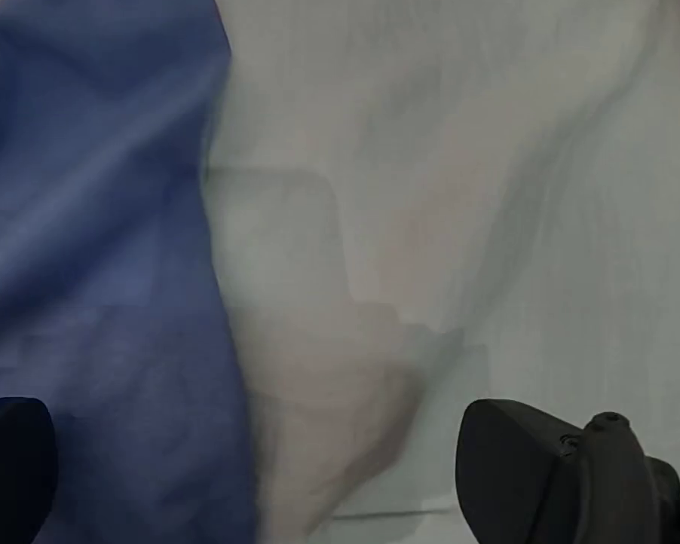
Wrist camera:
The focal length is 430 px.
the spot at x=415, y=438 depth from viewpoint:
12.8 cm.
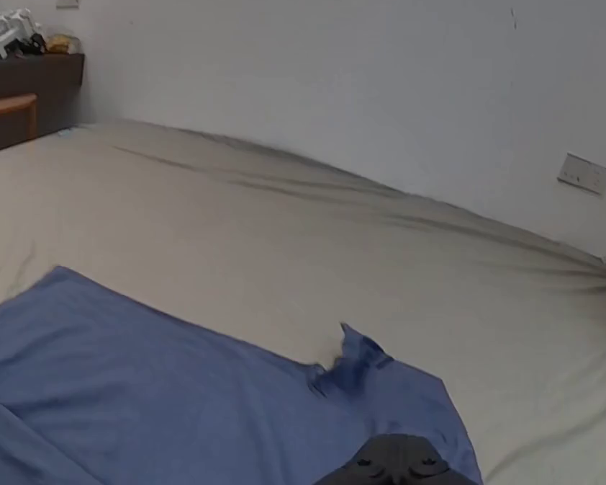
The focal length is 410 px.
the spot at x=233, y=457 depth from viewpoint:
39.0 cm.
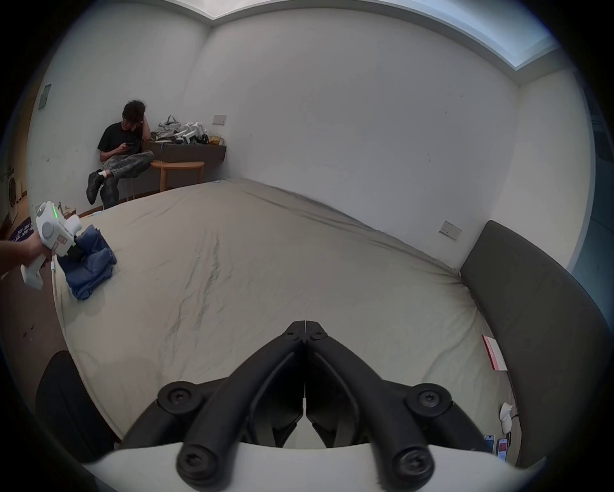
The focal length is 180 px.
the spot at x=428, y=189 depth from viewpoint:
104.0 cm.
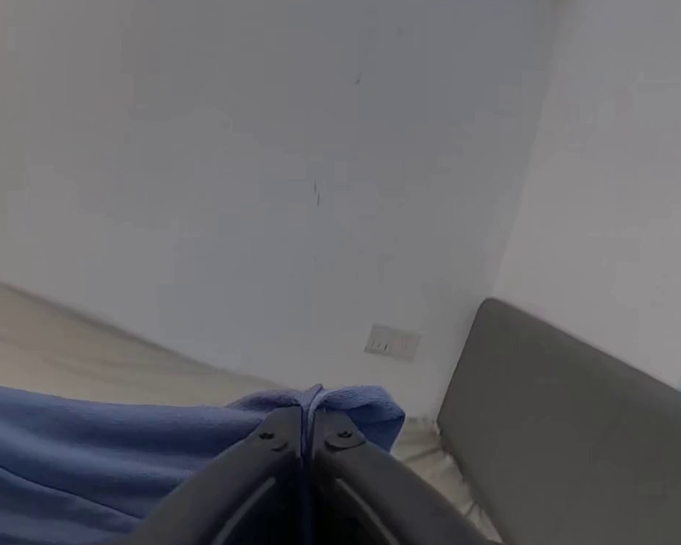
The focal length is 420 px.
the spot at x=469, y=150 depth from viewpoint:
132.3 cm.
